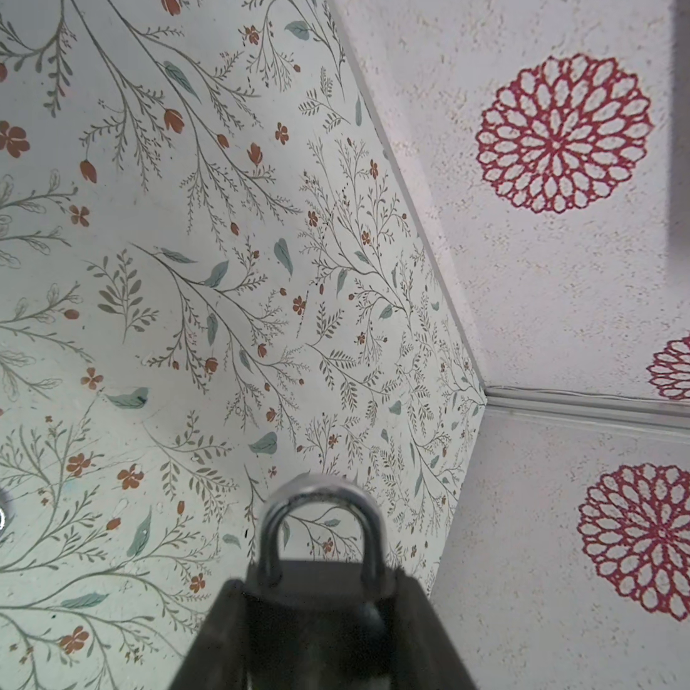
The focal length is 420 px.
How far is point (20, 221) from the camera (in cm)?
23.3
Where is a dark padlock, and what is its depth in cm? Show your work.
Position in the image: (319, 606)
Endpoints: (244, 592), (394, 592)
Span in pixels = 394 − 244 = 150 px
True span ≈ 3.1 cm
Depth = focal length × true span / span in pixels = 420 × 3.1 / 150 = 8.7 cm
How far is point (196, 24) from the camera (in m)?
0.31
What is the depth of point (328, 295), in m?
0.43
